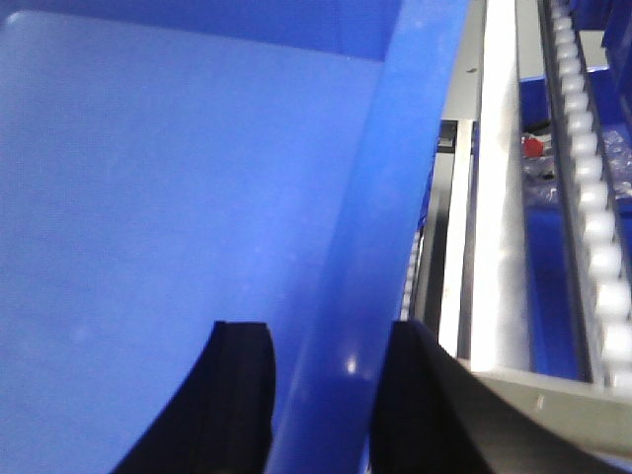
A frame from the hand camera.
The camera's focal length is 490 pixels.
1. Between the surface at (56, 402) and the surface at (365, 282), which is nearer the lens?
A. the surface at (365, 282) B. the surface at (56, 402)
A. the surface at (365, 282)
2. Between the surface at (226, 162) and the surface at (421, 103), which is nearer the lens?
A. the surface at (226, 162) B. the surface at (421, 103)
B. the surface at (421, 103)
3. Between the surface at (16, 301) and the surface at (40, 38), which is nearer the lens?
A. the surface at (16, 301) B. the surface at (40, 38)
A. the surface at (16, 301)
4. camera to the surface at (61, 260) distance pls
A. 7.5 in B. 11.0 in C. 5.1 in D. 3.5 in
B. 11.0 in
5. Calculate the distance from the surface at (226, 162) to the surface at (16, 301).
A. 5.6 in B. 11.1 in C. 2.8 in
A. 5.6 in
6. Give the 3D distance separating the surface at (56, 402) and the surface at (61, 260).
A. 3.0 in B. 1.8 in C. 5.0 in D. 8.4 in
A. 3.0 in
